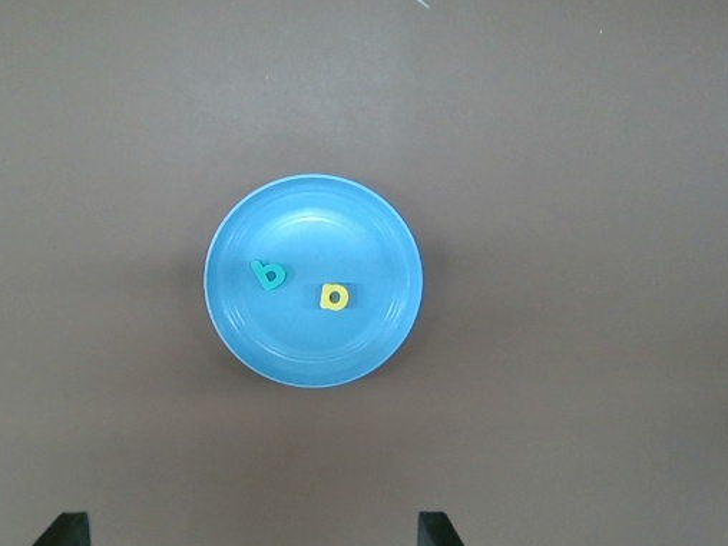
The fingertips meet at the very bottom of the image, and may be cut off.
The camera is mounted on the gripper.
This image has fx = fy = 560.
[INFO] left or right from the jaws to the blue plate @ x=315, y=353: right
[INFO] remaining TCP advance to the blue plate @ x=315, y=353 (inches): 15
